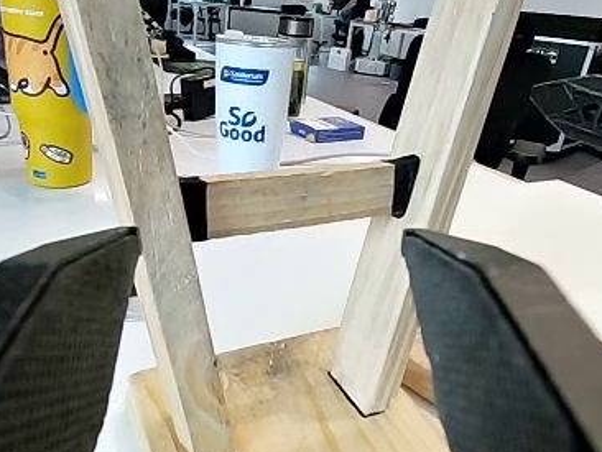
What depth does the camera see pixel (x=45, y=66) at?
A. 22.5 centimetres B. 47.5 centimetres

B.

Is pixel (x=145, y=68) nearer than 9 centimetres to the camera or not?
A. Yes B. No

B.

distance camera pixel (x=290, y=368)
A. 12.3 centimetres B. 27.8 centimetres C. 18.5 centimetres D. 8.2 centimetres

B.

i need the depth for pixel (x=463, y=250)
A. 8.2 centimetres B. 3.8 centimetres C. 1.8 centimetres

A.

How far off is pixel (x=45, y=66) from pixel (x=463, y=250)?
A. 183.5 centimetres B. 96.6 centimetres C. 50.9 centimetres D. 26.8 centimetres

C.

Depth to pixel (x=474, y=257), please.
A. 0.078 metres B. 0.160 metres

A.

